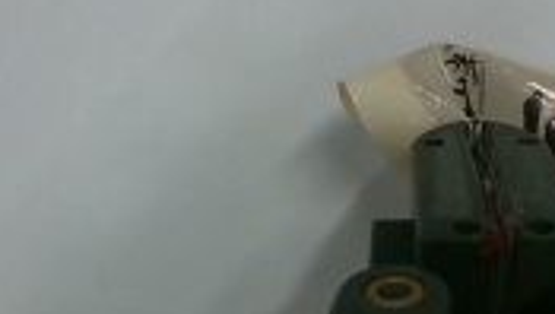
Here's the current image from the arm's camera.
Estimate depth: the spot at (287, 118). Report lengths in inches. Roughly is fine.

5 in

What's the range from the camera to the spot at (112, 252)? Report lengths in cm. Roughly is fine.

13 cm

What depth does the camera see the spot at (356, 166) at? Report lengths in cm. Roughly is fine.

12 cm

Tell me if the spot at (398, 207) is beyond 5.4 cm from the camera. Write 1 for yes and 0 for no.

1

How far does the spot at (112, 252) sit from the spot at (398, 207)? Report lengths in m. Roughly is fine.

0.05 m

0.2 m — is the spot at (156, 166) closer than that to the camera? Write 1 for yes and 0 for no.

1

